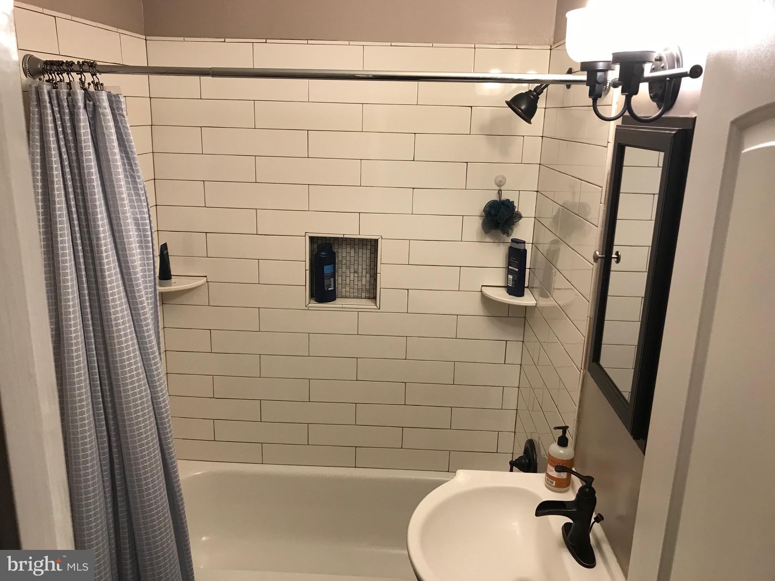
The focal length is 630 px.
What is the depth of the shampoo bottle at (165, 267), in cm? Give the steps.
Opposite edges: (165, 242), (165, 287)
Physical span ≈ 17.0 cm
Span in the image = 287 - 242 = 45 px
Depth = focal length * physical span / span in the image = 630 * 17.0 / 45 = 238.0 cm
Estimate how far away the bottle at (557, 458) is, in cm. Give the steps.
Opposite edges: (564, 425), (556, 492)
Physical span ≈ 18.2 cm
Span in the image = sqrt((564 - 556)^2 + (492 - 425)^2) = 67 px
Depth = focal length * physical span / span in the image = 630 * 18.2 / 67 = 171.1 cm
